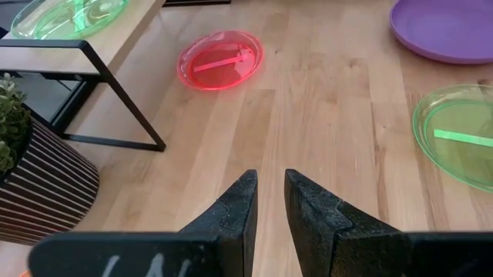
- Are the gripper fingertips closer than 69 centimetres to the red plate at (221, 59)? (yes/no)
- Yes
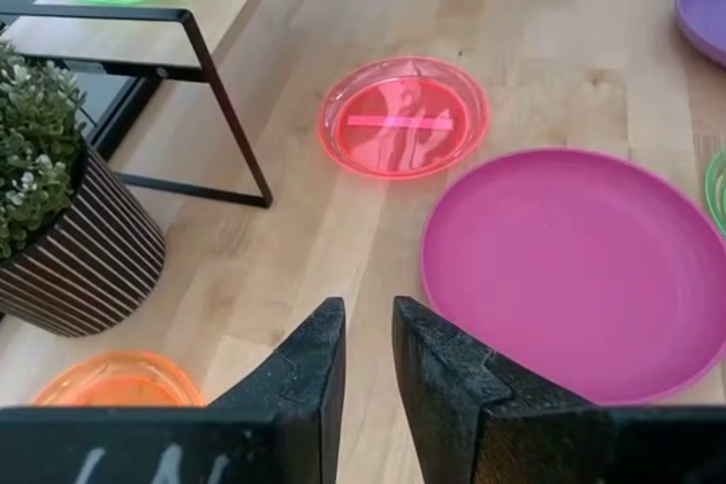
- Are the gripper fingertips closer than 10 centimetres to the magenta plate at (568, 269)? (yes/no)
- No
